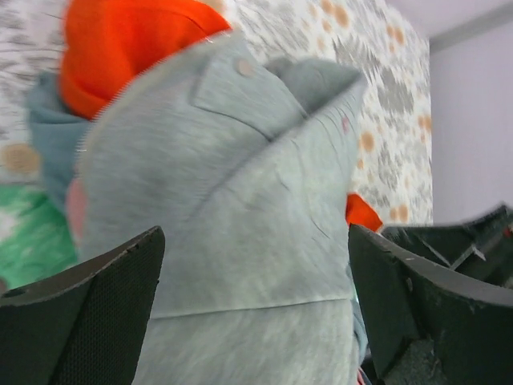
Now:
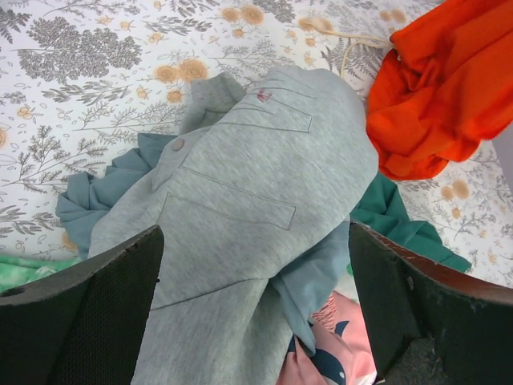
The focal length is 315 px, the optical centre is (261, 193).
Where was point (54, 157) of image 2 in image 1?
[11, 40]
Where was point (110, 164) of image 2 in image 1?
hidden
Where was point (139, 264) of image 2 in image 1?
on the gripper
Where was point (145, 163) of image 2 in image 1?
hidden
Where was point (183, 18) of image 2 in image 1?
out of view
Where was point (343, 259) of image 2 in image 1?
hidden
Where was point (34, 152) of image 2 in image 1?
out of view
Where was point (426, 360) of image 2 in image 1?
on the gripper
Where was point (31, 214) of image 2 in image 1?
out of view
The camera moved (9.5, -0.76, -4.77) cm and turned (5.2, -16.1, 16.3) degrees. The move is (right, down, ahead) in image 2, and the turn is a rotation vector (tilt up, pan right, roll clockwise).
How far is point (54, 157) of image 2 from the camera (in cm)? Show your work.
Match in image 1: (11, 40)
Lens distortion: small
Corrected for the turn = (11, 40) rotated by (-5.2, 16.1, -16.3) degrees = (114, 145)
Disparity in x = 114 - 54 = 60 px
Pixels from centre = 114 - 261 = -147 px
Depth = (focal length * move right - pixels from centre * move ahead) / disparity = (315 * 9.5 - (-147) * (-4.77)) / 60 = (2992.5 - 701.19) / 60 = 2291.31 / 60 = 38.2 cm
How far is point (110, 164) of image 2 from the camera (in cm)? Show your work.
Match in image 1: hidden, so can't triangulate
Depth by eye: about 40.3 cm
